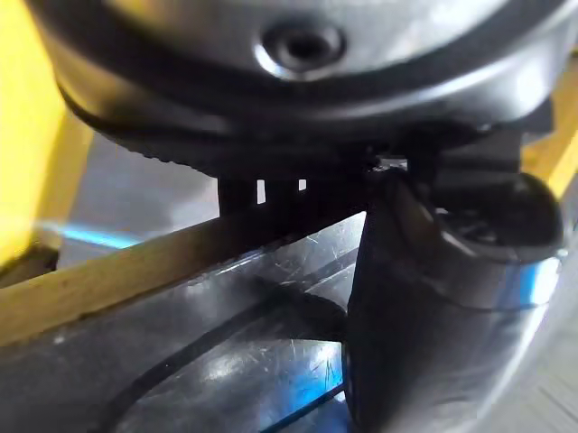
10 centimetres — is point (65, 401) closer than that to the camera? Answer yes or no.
yes

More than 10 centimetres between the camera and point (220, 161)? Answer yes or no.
no

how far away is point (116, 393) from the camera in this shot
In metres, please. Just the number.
0.069

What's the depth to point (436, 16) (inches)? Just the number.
1.5

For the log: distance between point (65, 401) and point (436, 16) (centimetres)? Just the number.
10.8

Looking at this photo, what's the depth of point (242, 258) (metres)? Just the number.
0.077

